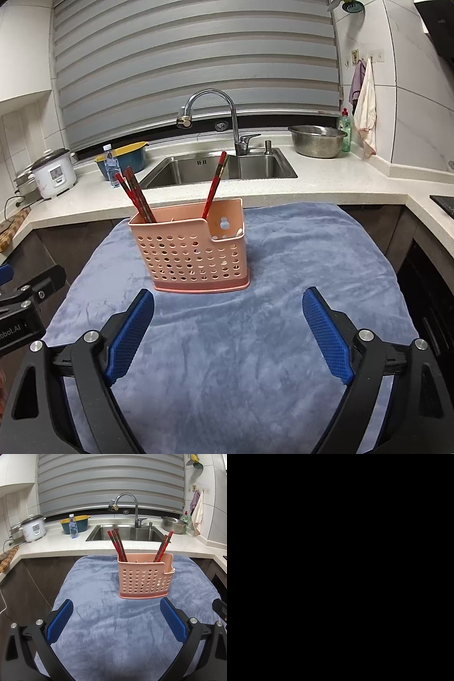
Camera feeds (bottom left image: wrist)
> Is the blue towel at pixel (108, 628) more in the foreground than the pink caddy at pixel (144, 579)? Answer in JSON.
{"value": true}
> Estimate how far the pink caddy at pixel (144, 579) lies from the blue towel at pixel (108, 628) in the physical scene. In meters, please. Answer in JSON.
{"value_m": 0.183}
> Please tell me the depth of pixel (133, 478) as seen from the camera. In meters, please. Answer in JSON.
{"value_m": 0.774}
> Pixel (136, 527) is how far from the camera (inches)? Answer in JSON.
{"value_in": 36.9}
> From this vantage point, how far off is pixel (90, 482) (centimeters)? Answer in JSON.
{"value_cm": 80.8}
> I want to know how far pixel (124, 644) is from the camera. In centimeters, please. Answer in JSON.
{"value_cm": 23.4}
